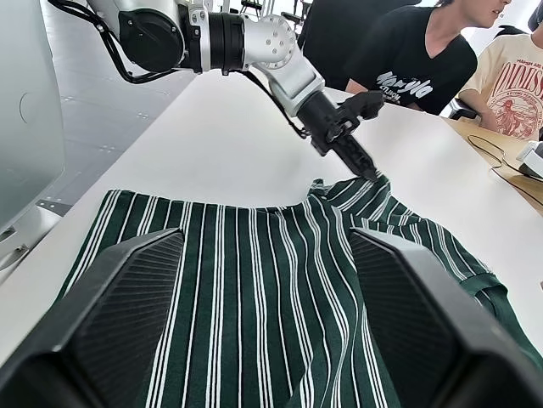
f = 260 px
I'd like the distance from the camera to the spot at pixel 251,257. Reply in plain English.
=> About 26.6cm from the camera.
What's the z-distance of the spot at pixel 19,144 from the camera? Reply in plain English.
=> The depth is 18.3cm.
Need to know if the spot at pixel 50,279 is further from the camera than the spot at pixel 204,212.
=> No
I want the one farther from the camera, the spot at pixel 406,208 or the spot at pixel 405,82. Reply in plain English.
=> It would be the spot at pixel 405,82.
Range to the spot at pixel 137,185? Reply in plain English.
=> I'd say 31.4cm.
